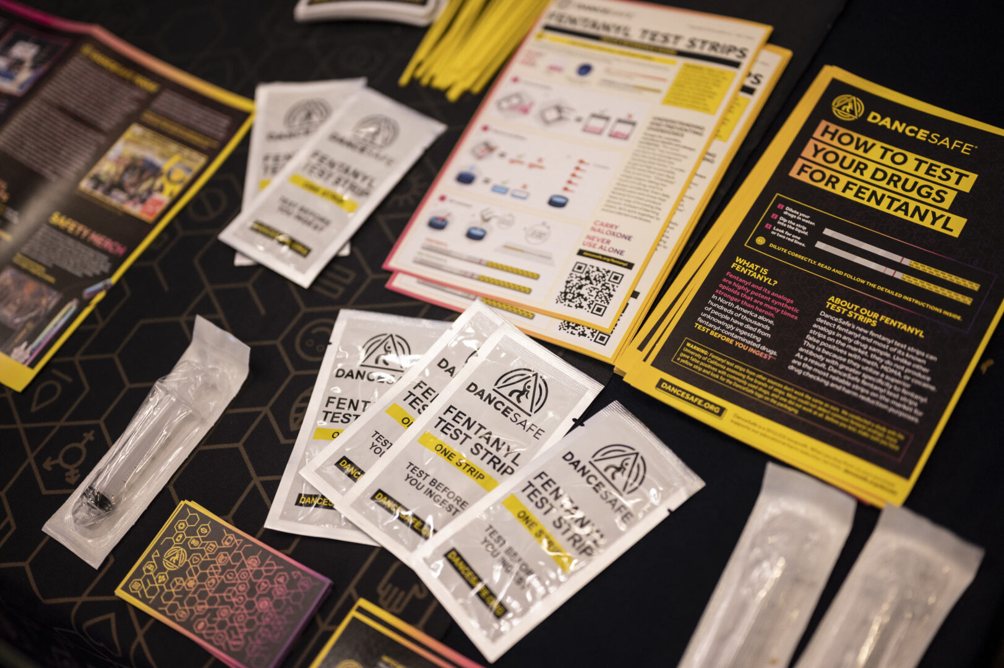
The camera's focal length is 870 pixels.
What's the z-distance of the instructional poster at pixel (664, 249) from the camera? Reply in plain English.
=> It's 19.4 in away.
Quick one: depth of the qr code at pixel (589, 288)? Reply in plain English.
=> That's 19.4 in.
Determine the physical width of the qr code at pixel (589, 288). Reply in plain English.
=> It's about 1.6 in across.
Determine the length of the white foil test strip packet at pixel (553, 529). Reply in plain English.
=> 5.4 in, roughly.
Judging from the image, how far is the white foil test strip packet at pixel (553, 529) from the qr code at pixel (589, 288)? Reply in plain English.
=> They're about 5.4 in apart.
